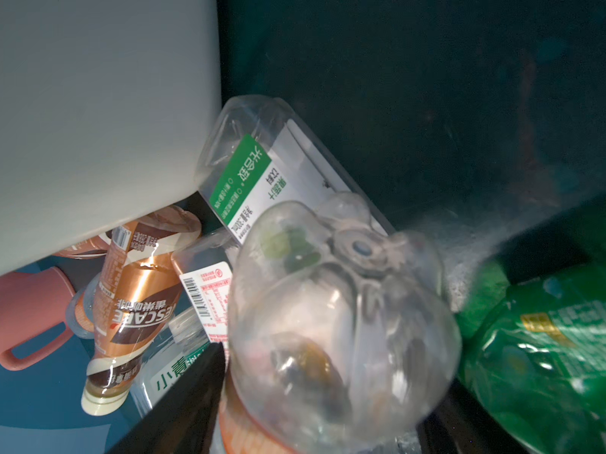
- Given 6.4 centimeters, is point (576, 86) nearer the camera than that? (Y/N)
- N
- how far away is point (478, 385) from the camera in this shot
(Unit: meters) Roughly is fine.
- 0.12 meters
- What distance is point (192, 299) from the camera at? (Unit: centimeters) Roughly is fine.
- 18 centimeters
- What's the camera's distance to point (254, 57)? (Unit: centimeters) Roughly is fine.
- 15 centimeters
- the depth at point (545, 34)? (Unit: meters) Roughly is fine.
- 0.09 meters
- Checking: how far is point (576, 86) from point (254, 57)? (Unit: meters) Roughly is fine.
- 0.15 meters
